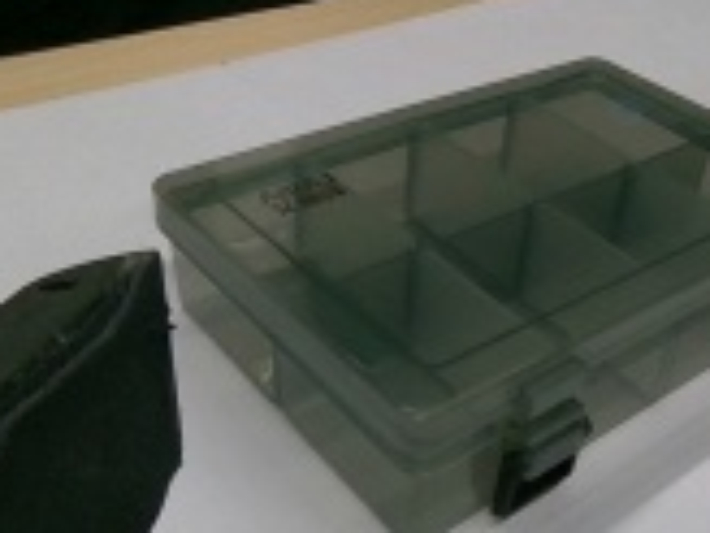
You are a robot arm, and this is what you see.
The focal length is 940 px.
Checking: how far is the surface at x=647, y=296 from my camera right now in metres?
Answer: 0.251
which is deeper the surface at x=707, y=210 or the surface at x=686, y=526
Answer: surface at x=707, y=210
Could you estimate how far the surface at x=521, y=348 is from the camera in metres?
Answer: 0.233
